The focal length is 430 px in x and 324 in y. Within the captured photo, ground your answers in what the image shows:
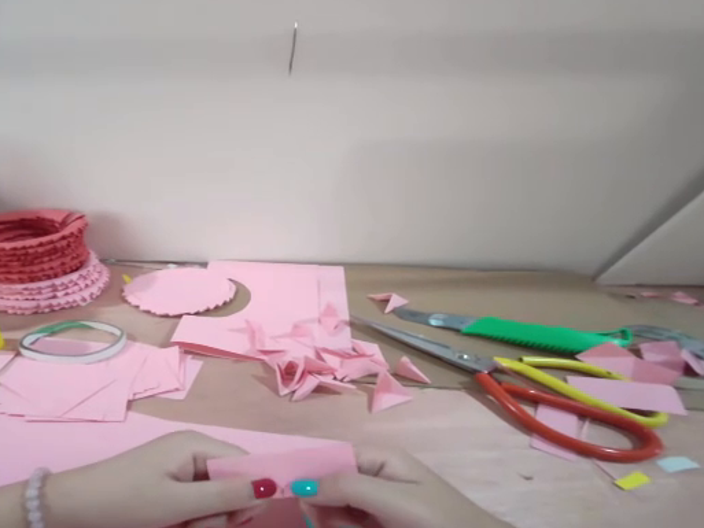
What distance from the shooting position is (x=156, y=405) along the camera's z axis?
0.938ft

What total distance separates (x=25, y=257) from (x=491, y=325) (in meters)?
0.447

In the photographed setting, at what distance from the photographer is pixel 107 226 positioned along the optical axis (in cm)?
47.5

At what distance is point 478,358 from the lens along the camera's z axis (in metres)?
0.412

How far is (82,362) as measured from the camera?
1.017ft

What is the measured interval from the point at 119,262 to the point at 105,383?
10.38 inches

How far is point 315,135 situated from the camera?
48.7cm

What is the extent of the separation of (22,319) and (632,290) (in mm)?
673

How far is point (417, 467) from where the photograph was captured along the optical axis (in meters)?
0.220

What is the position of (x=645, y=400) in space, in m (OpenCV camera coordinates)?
(0.210, 0.142, 0.404)

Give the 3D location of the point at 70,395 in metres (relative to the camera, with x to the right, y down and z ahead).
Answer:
(-0.209, 0.132, 0.271)

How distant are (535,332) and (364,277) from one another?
17.8 cm

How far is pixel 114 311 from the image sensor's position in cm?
39.0

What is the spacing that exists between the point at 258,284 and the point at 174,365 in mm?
182

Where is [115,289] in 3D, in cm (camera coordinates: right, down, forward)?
(-25.8, 3.1, 43.6)

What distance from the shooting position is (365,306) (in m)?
0.473

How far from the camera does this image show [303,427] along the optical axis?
302 millimetres

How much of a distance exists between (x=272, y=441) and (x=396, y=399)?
5.76 inches
